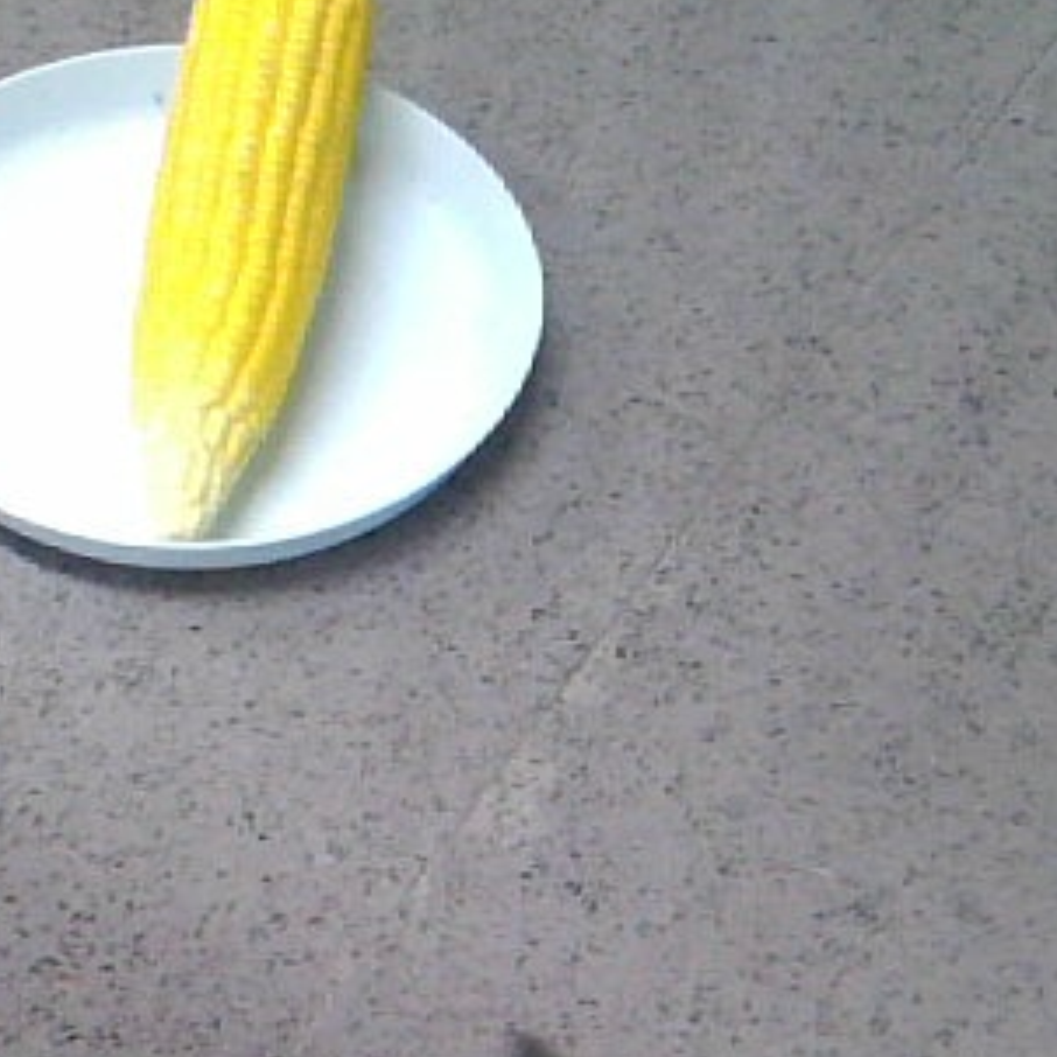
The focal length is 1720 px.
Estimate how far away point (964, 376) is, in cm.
46.7
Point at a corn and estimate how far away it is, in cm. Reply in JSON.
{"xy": [260, 141], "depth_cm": 42.7}
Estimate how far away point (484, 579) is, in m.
0.425
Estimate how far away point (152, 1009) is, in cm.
36.3
